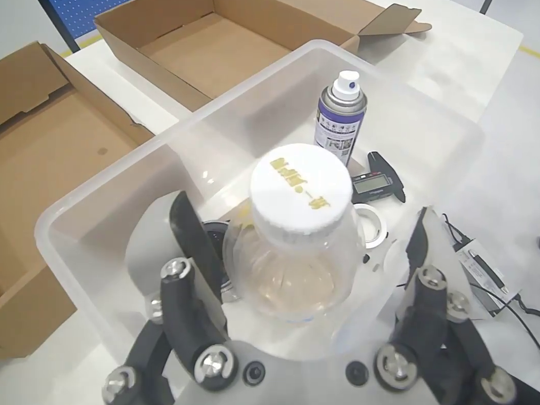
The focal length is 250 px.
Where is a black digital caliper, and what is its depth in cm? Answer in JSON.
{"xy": [377, 182], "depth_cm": 27.6}
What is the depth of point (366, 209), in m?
0.261
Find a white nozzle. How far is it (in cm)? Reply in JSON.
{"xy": [345, 88], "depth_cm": 20.3}
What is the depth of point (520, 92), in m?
1.604
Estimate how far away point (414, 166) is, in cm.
29.9
